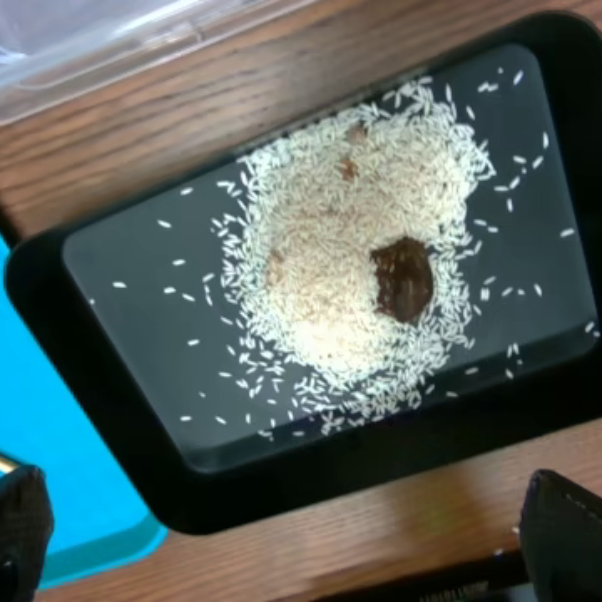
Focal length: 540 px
forward gripper travel left to the black tray at pixel x=218, y=477 = 185 mm.
hand lateral shift for the black tray at pixel x=218, y=477 = Left by 41 mm.
